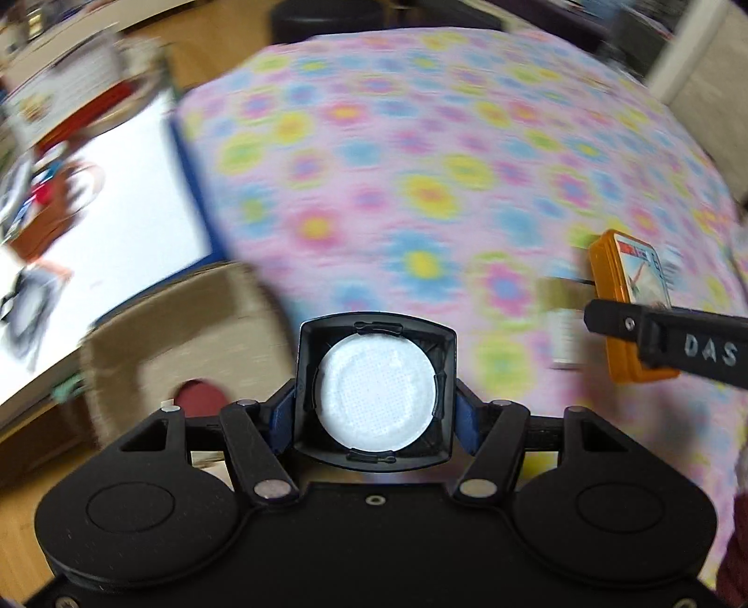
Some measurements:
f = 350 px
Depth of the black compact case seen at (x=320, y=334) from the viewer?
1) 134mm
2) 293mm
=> 1
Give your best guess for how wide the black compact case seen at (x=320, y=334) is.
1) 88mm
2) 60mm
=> 2
